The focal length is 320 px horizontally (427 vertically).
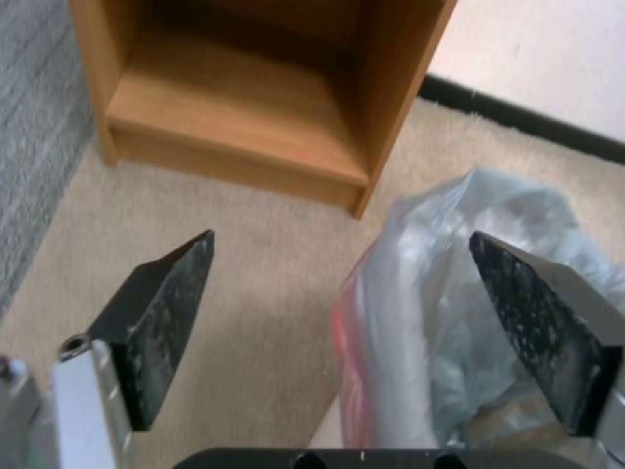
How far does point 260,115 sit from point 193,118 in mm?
99

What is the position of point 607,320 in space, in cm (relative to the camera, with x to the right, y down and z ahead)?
(7.2, 1.6, 7.6)

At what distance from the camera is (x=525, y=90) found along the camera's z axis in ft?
2.664

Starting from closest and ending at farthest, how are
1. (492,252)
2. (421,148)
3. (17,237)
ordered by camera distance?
(492,252) < (17,237) < (421,148)

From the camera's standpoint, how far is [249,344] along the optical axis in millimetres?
383

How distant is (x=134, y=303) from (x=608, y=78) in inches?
44.09

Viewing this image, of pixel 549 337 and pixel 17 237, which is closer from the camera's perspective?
pixel 549 337

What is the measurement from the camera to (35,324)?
32.3 centimetres

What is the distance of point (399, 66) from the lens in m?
0.432

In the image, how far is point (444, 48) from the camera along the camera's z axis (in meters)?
0.735

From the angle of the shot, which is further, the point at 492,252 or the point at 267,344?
the point at 267,344

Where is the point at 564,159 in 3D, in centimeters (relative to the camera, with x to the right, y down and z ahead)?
(71.0, -15.4, 88.2)

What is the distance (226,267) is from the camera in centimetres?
42.1

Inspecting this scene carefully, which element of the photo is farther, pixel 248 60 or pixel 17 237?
pixel 248 60

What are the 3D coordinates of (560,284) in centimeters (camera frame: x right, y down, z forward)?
(6.9, 1.1, 8.7)

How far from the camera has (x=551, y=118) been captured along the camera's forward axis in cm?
87.1

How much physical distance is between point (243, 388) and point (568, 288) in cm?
33.0

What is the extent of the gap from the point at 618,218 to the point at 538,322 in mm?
1017

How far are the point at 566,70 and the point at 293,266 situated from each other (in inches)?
31.93

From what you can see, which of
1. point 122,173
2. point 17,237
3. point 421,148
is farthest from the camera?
point 421,148

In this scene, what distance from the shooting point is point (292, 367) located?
38.4 cm

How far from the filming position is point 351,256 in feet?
1.637

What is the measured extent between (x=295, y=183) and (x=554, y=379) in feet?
1.410
